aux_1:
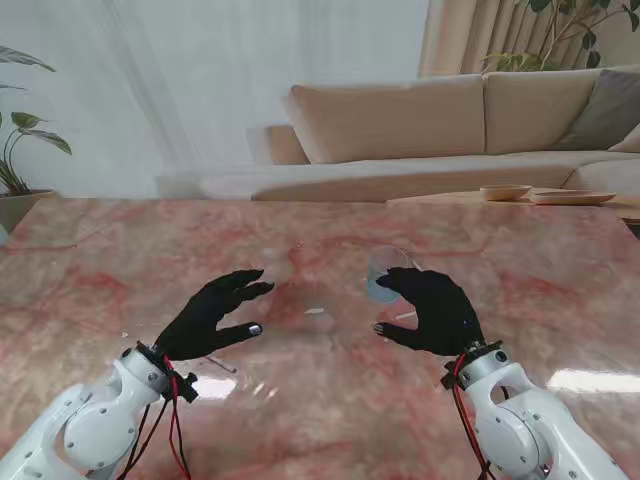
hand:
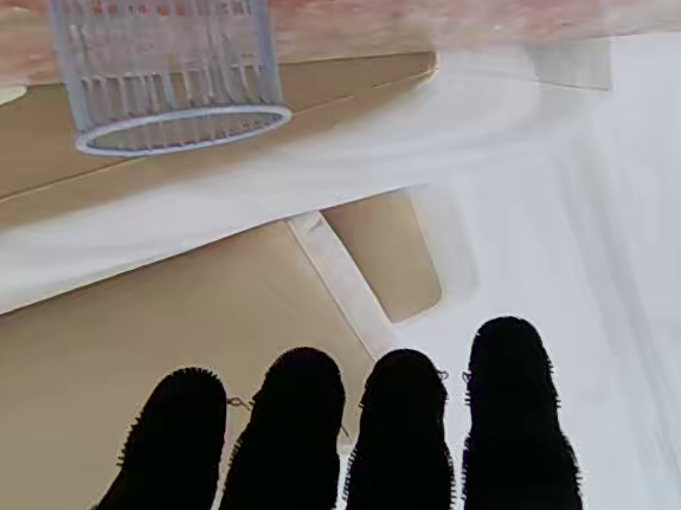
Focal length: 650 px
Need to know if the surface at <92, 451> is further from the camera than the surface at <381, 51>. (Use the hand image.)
No.

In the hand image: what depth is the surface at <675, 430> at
0.764 meters.

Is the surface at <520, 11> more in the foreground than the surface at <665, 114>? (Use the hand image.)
Yes.

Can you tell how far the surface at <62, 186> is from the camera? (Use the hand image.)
0.507 meters.

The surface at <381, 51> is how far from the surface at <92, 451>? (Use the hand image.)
0.422 meters.

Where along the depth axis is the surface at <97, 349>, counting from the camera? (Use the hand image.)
0.513 meters.

